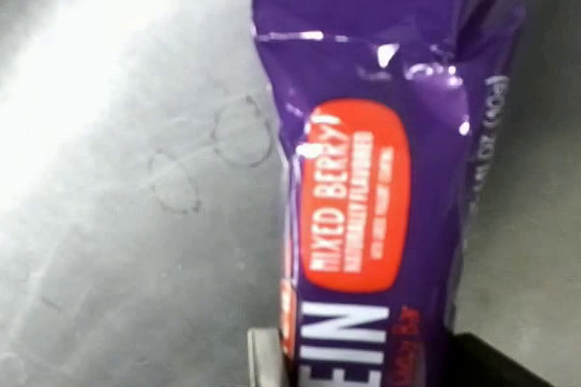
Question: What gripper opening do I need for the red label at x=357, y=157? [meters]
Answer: 0.019 m

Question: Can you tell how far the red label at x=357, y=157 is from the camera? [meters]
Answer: 0.125 m

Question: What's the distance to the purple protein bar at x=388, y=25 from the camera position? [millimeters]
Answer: 116 mm

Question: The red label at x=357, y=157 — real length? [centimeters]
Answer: 3.6 cm

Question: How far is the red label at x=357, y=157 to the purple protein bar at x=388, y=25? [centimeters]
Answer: 2.2 cm

